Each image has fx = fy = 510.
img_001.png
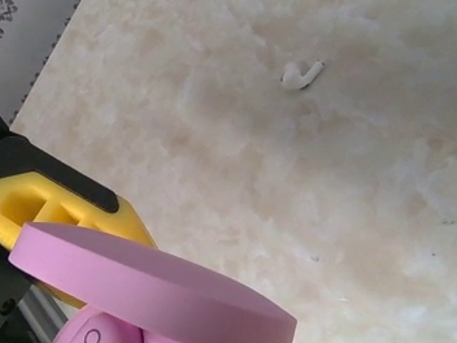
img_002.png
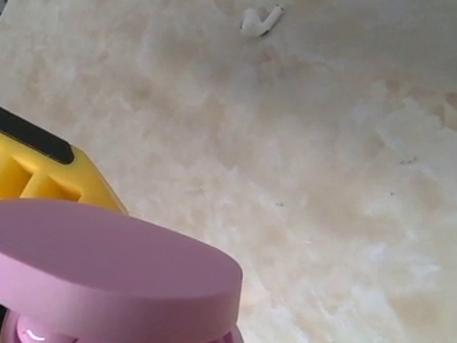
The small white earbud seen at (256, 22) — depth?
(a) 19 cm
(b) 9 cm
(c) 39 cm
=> (c) 39 cm
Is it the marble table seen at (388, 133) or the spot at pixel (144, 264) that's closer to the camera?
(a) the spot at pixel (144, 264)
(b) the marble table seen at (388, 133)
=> (a) the spot at pixel (144, 264)
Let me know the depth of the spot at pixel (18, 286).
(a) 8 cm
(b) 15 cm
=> (a) 8 cm
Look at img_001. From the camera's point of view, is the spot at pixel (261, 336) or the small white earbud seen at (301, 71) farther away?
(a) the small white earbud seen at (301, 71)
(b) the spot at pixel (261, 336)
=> (a) the small white earbud seen at (301, 71)
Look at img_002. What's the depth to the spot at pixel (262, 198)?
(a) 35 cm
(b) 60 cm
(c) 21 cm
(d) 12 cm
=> (a) 35 cm
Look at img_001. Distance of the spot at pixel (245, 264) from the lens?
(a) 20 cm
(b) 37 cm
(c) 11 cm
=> (b) 37 cm
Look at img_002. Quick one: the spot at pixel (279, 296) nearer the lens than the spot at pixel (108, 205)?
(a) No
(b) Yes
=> (a) No
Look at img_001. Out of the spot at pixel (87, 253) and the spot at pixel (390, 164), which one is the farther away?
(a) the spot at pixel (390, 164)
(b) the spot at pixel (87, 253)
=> (a) the spot at pixel (390, 164)
